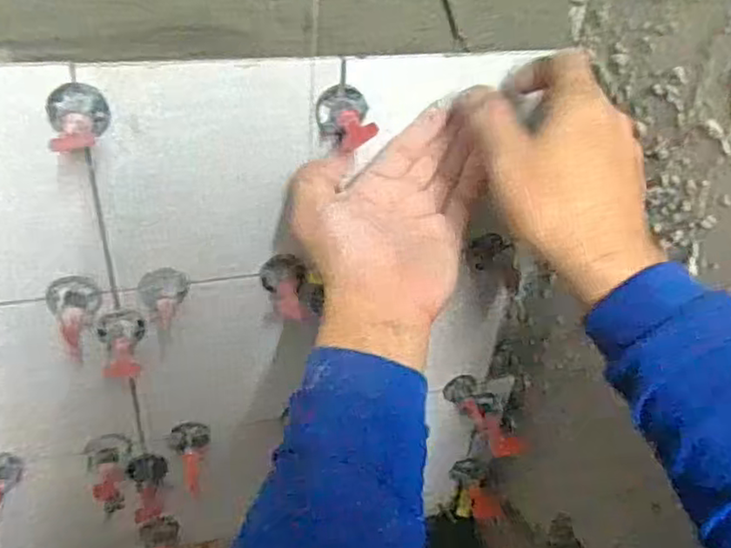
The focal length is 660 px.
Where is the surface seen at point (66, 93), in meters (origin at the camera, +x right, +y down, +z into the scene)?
(-0.162, -0.098, 0.358)

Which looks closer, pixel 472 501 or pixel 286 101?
pixel 286 101

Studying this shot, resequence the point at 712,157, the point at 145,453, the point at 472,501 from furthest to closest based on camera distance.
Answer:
the point at 472,501 → the point at 145,453 → the point at 712,157

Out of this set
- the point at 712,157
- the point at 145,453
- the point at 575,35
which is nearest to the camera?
the point at 712,157

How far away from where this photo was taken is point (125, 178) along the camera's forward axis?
396 millimetres

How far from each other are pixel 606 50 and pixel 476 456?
40.5 centimetres

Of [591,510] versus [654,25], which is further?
[591,510]

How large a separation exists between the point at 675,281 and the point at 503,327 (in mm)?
309

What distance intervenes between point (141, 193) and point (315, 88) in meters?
0.125

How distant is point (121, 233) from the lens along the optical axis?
415 mm

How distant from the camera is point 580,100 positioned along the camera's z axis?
345 millimetres

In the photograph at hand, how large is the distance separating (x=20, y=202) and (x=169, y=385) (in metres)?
0.190

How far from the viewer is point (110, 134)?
37.7 cm

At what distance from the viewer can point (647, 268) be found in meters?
0.307

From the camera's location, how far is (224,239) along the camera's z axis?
44.2cm

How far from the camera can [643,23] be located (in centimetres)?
40.4

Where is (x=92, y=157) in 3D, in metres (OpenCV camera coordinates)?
(-0.158, -0.068, 0.383)

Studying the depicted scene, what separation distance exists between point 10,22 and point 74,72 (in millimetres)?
43

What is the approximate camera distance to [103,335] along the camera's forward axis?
44.8 centimetres

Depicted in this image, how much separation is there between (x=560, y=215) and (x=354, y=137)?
0.133 metres

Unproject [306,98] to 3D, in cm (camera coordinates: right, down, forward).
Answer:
(-3.6, -10.7, 40.2)

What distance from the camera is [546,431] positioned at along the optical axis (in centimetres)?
58.2

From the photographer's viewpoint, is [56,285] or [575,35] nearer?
[56,285]
